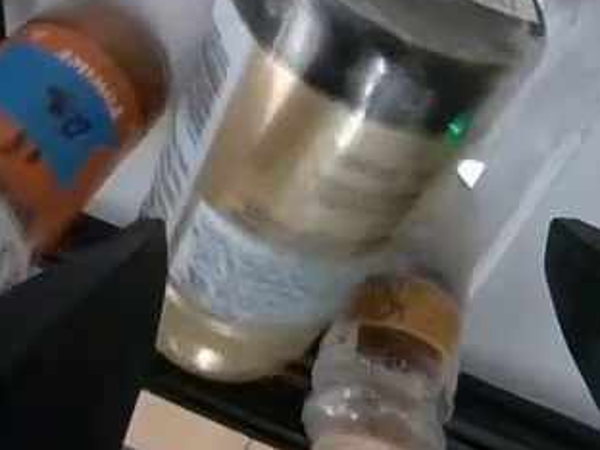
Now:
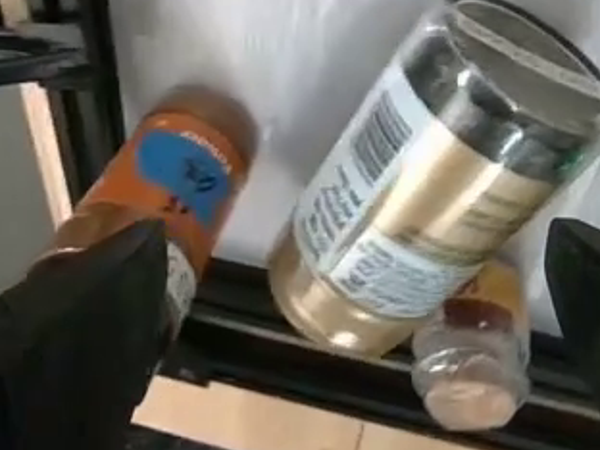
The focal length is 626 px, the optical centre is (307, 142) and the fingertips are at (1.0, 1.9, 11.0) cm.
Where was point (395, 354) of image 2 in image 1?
[293, 371]
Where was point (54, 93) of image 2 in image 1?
out of view
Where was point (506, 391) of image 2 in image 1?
out of view
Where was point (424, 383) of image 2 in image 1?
[315, 426]
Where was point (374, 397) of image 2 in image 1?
[268, 415]
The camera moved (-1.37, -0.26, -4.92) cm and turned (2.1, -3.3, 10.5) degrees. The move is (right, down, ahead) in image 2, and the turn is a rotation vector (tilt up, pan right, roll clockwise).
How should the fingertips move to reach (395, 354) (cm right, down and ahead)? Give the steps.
Same point in image 1: (293, 371)
Lens distortion: small
Corrected for the turn = (293, 371) rotated by (-2.1, 3.3, -10.5) degrees = (374, 393)
Parallax in y = 393 − 354 = 39 px
Pixels from centre = 393 − 142 = 251 px
Depth = (focal length × move down − pixels from centre × move ahead) / parallax = (626 × (-0.26) − 251 × (-4.92)) / 39 = (-162.76 − (-1234.92)) / 39 = 1072.16 / 39 = 27.5 cm
Right of the camera = (x − centre x) × depth / focal length = (395 − 307) × 27.5 / 626 = 3.9 cm
Down from the camera = (y − centre y) × depth / focal length = (354 − 142) × 27.5 / 626 = 9.3 cm
Offset = (right, down, depth) − fingertips = (3.9, 9.3, 27.5) − (1.0, 1.9, 11.0) = (2.9, 7.4, 16.5) cm
Would closing now pinch that exact spot? no
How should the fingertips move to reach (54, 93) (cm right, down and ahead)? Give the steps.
Same point in image 1: out of view, so can't triangulate
Estimated depth ≈ 22.6 cm
Right of the camera = (x − centre x) × depth / focal length = (54 − 307) × 22.6 / 626 = -9.1 cm
Down from the camera = (y − centre y) × depth / focal length = (93 − 142) × 22.6 / 626 = -1.8 cm
Offset = (right, down, depth) − fingertips = (-9.1, -1.8, 22.6) − (1.0, 1.9, 11.0) = (-10.1, -3.7, 11.6) cm
Would closing now pinch that exact spot? no
